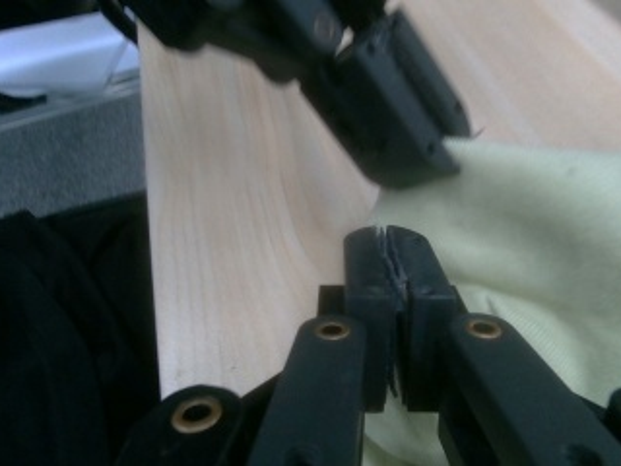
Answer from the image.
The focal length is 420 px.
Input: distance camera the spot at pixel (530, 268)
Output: 89 mm
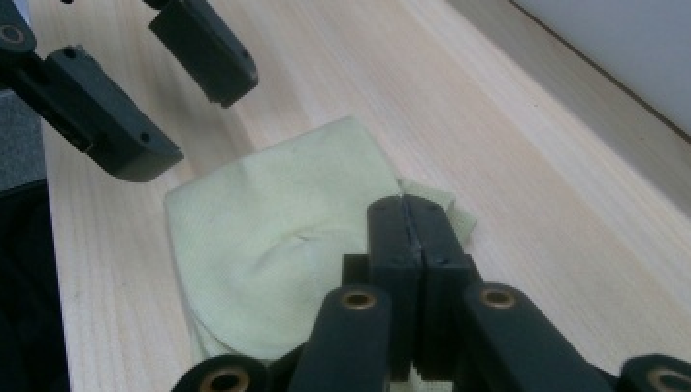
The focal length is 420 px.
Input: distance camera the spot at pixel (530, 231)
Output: 157 mm
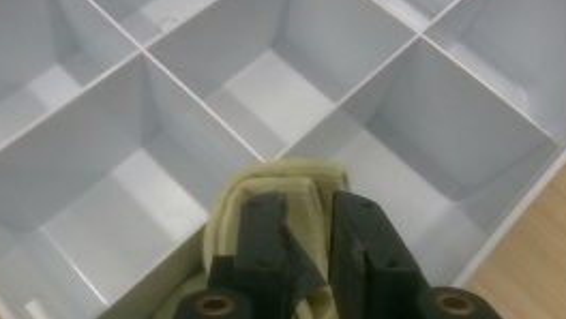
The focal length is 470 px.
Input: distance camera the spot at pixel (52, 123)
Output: 155 mm
